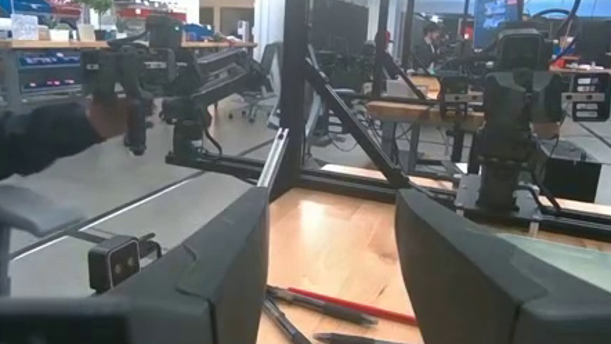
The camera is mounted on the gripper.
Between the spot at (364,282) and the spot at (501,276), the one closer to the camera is the spot at (501,276).
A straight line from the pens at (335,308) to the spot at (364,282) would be 0.07 metres long.
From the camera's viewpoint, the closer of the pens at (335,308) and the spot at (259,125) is the pens at (335,308).
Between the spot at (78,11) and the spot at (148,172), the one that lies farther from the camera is the spot at (148,172).
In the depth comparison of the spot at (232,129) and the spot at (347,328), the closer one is the spot at (347,328).
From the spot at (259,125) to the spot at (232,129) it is 0.24 metres.
